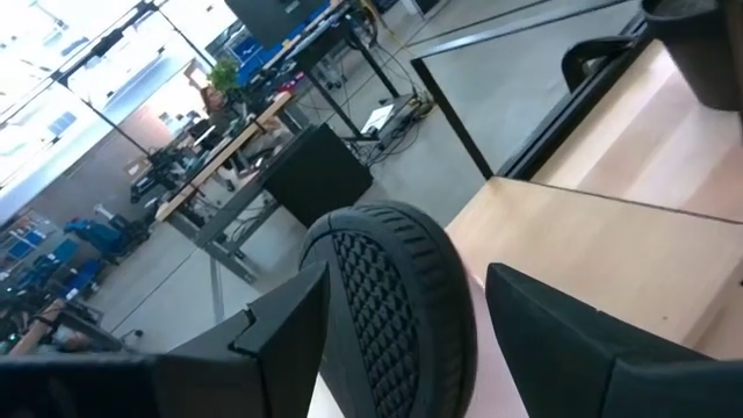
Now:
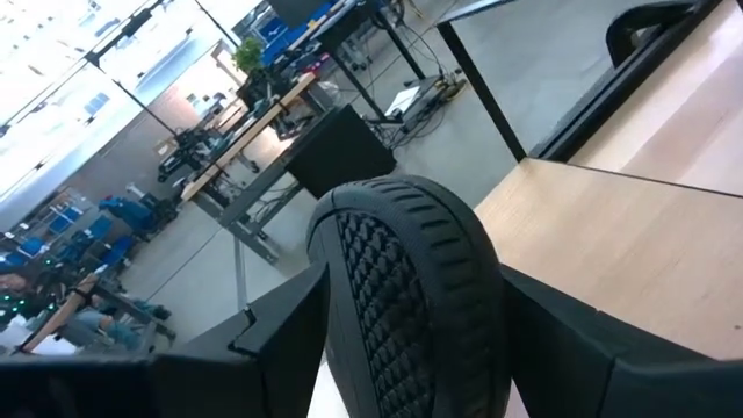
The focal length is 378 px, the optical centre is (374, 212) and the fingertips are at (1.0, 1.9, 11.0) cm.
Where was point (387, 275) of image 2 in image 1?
[377, 282]
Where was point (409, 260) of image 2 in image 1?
[395, 269]
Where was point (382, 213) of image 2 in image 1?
[372, 232]
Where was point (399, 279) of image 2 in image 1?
[387, 284]
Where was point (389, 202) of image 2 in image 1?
[379, 224]
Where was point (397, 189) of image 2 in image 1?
[384, 213]
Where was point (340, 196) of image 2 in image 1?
[336, 219]
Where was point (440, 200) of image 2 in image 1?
[418, 221]
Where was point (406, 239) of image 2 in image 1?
[392, 252]
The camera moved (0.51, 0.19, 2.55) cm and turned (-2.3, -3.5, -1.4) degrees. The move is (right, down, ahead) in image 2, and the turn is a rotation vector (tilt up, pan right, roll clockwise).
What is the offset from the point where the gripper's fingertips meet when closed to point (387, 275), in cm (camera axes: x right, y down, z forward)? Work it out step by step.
Same point in image 1: (377, 282)
Lens distortion: small
With the camera's turn undone = (377, 282) rotated by (2.3, 3.5, 1.4) degrees = (399, 267)
Shift in x = 399 - 387 = 12 px
Pixels from centre = 399 - 374 = 25 px
Depth = (focal length · move right - pixels from centre · move ahead) / shift = (378 · 0.51 - 25 · 2.55) / 12 = (192.78 - 63.75) / 12 = 129.03 / 12 = 10.8 cm
Right of the camera = (x - centre x) · depth / focal length = (387 - 374) · 10.8 / 378 = 0.4 cm
Down from the camera = (y - centre y) · depth / focal length = (275 - 212) · 10.8 / 378 = 1.8 cm
From the fingertips = (right, down, depth) - fingertips = (0.4, 1.8, 10.8) - (1.0, 1.9, 11.0) = (-0.6, -0.1, -0.2) cm
Would the fingertips close on that exact spot? yes
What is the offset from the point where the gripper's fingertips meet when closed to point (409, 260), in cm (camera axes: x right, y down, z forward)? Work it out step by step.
Same point in image 1: (395, 269)
Lens distortion: small
With the camera's turn undone = (395, 269) rotated by (2.3, 3.5, 1.4) degrees = (417, 255)
Shift in x = 417 - 409 = 8 px, too small to triangulate
Estimated depth ≈ 9.2 cm
Right of the camera = (x - centre x) · depth / focal length = (409 - 374) · 9.2 / 378 = 0.9 cm
Down from the camera = (y - centre y) · depth / focal length = (260 - 212) · 9.2 / 378 = 1.2 cm
From the fingertips = (right, down, depth) - fingertips = (0.9, 1.2, 9.2) - (1.0, 1.9, 11.0) = (-0.1, -0.7, -1.8) cm
Would the fingertips close on that exact spot? maybe
